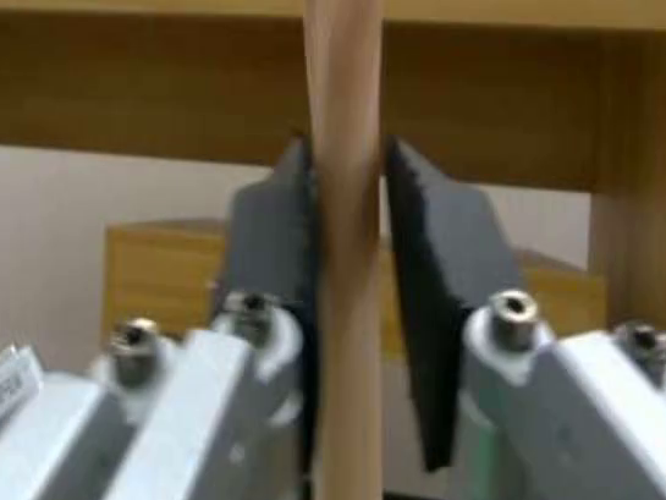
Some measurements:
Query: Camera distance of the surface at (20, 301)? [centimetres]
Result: That's 140.0 centimetres.
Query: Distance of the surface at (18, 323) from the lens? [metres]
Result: About 1.401 metres from the camera.
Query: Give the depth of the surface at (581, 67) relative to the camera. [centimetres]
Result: The depth is 89.9 centimetres.
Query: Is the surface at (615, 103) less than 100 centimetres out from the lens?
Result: Yes
